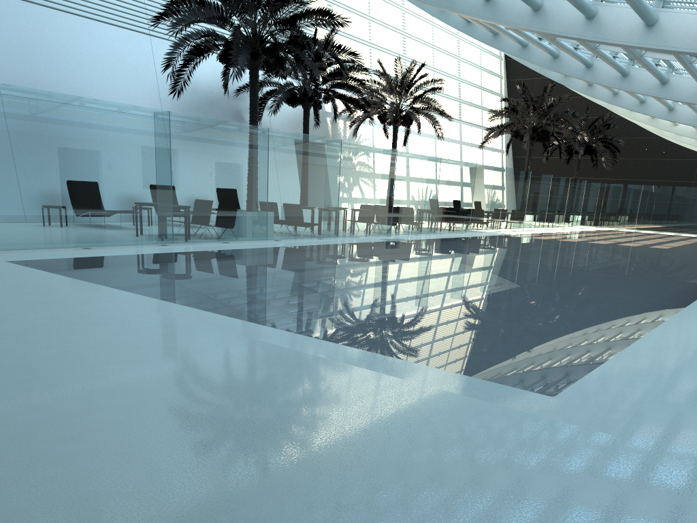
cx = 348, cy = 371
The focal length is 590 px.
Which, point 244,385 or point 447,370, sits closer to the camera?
point 244,385

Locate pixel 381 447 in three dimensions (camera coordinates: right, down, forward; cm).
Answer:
(18, 41, 320)

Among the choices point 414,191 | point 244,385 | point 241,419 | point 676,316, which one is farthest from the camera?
point 414,191

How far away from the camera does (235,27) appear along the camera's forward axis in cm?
1542

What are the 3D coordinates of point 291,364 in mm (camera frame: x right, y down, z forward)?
(-441, -57, 4600)

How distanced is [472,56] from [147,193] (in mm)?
31440

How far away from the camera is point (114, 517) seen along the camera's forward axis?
7.86 ft

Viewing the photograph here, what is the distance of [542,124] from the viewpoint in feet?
93.1

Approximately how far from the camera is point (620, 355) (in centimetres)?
565

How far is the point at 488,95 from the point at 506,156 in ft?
14.1

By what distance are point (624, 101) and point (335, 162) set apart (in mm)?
11035

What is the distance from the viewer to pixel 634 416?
154 inches

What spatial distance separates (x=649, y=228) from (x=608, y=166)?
15.4 ft

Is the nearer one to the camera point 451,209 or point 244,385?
point 244,385

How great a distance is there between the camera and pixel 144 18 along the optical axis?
61.5ft

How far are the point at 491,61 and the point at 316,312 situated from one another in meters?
38.6

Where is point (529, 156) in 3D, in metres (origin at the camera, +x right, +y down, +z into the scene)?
(9.05, -10.72, 29.59)

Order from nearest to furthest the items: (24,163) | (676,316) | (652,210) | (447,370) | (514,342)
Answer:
(447,370) < (514,342) < (676,316) < (24,163) < (652,210)

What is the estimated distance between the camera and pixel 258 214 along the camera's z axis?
1459 centimetres

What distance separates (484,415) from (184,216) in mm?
10785

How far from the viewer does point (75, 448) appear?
298 centimetres

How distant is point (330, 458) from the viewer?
303cm

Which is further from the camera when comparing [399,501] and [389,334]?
[389,334]
